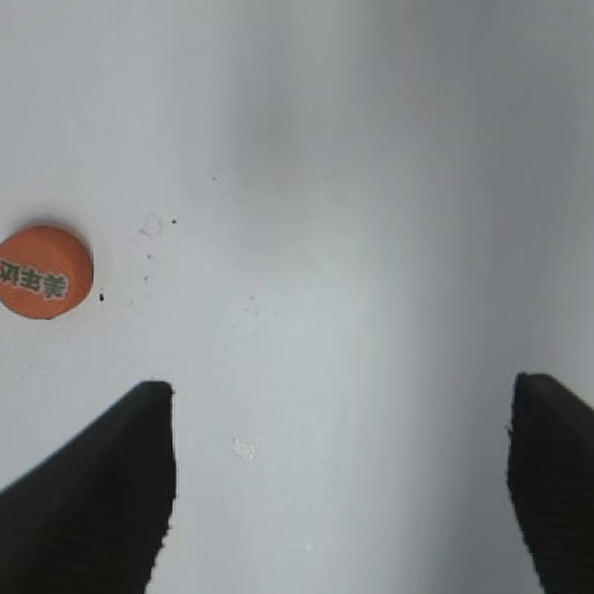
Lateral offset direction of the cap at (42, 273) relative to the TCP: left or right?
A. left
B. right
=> A
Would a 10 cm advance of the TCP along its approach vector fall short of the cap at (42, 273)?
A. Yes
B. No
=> B
